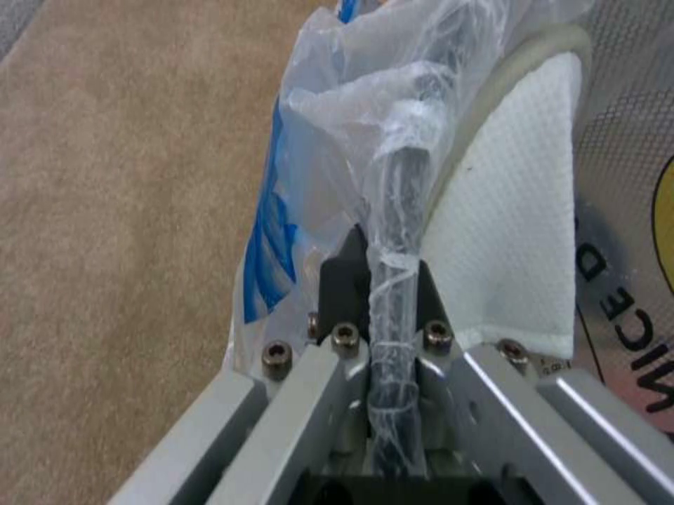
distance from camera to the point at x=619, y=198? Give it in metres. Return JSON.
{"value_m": 0.190}
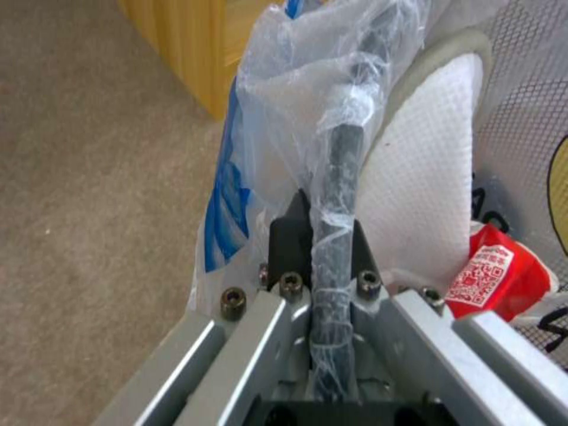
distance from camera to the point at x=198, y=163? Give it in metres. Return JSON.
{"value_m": 0.491}
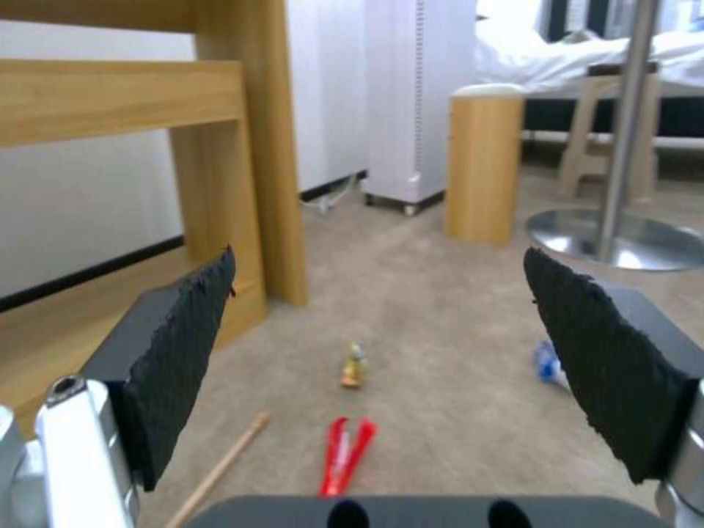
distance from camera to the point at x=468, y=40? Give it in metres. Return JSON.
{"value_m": 1.506}
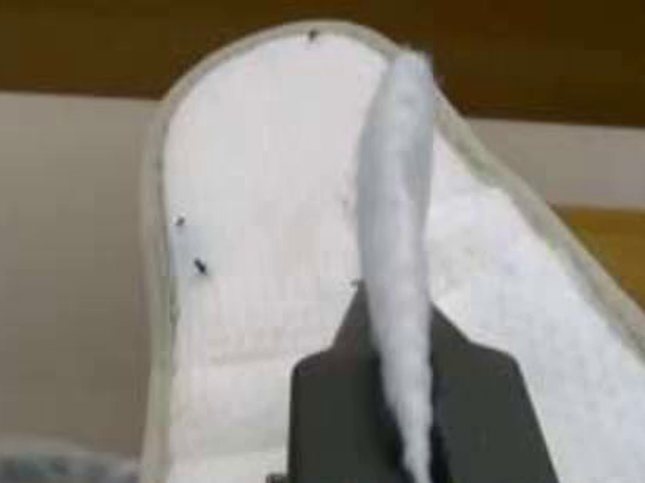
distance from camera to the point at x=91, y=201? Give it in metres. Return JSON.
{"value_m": 1.165}
